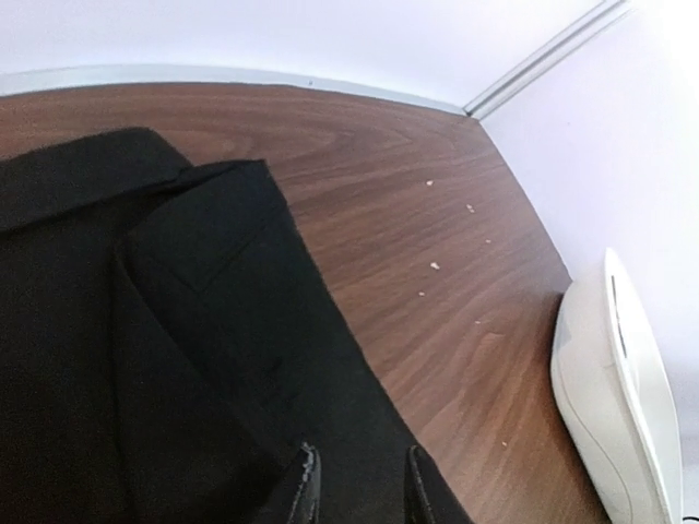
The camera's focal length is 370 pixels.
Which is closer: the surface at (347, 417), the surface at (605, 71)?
The surface at (347, 417)
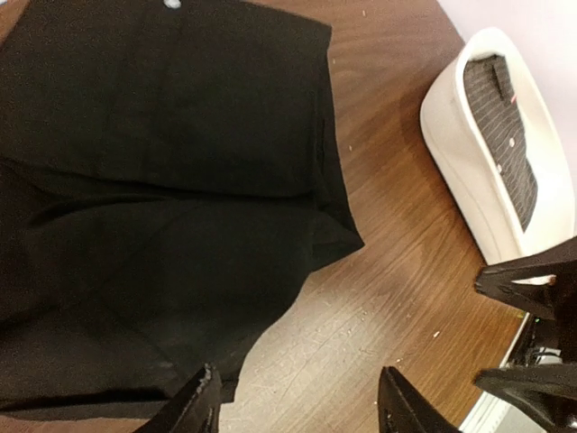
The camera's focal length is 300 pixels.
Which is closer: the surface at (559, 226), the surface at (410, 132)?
The surface at (410, 132)
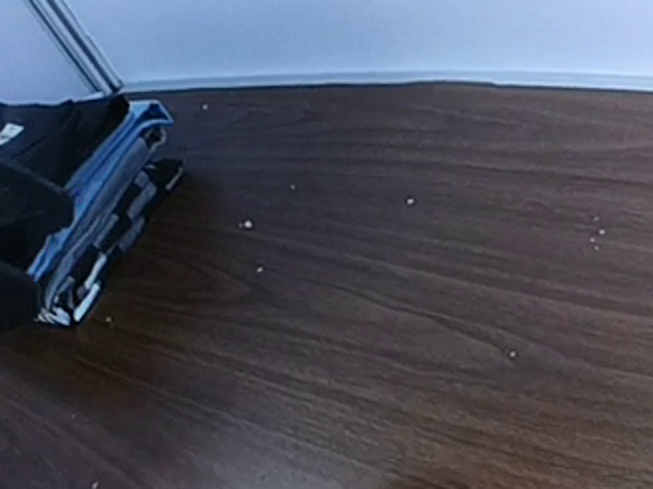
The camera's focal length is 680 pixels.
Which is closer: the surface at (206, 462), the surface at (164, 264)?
The surface at (206, 462)
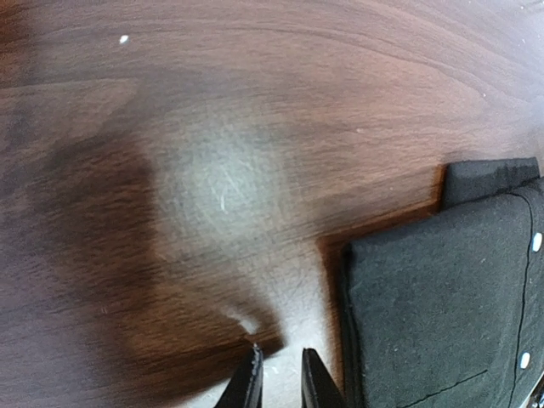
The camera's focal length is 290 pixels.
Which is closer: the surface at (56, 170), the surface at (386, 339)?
The surface at (56, 170)
